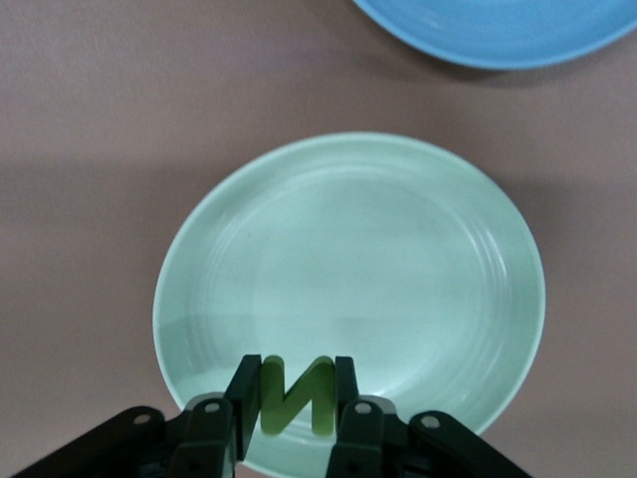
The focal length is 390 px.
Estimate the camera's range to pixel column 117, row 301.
20.8 centimetres.
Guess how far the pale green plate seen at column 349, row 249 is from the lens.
20.2 centimetres.
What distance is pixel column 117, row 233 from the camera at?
19.7 centimetres.
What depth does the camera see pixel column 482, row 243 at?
20.1 centimetres.
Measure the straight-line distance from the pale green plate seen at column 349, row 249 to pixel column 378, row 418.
10.1 centimetres.
